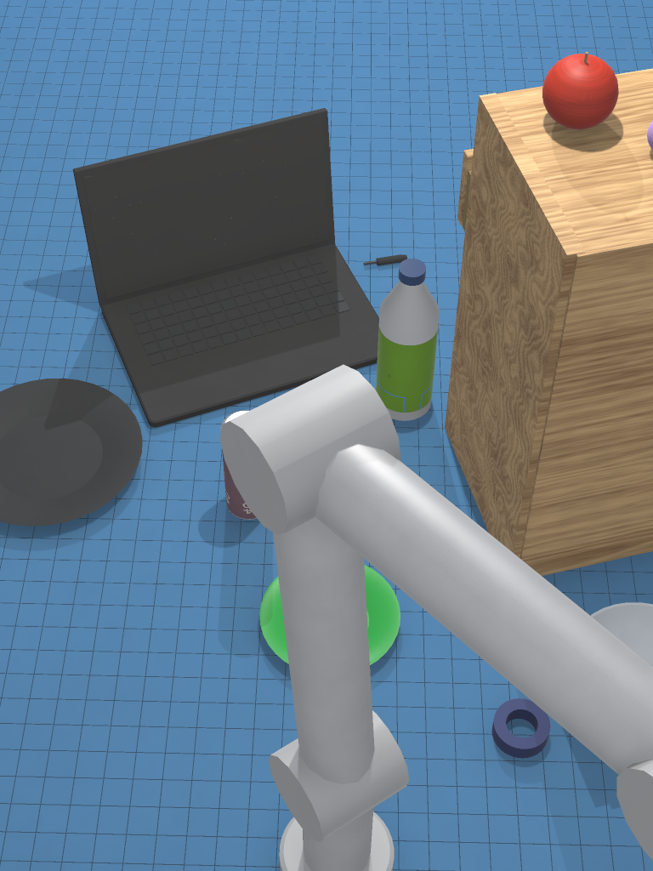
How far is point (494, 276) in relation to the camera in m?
1.397

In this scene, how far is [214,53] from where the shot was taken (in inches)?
86.20

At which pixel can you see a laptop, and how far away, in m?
(224, 267), 1.849 m

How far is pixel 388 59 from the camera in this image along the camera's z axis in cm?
218.1

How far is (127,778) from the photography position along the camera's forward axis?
1.402 metres

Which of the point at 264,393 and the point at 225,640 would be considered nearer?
the point at 225,640

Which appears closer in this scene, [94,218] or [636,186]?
[636,186]

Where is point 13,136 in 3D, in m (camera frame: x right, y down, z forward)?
(-0.452, -0.431, 2.055)

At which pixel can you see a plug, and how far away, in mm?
[388, 259], 1876 mm

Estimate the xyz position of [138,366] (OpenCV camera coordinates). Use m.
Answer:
(-0.231, -0.085, 1.746)

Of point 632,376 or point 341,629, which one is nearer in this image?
point 341,629

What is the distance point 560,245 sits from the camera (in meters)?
1.203

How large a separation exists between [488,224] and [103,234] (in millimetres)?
568

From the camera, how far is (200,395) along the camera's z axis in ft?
5.624

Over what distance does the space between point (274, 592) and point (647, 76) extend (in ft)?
2.129

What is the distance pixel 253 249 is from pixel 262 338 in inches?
5.55

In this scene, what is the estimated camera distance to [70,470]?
164.9 cm

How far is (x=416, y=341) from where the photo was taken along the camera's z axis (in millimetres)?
1603

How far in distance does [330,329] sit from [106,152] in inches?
19.05
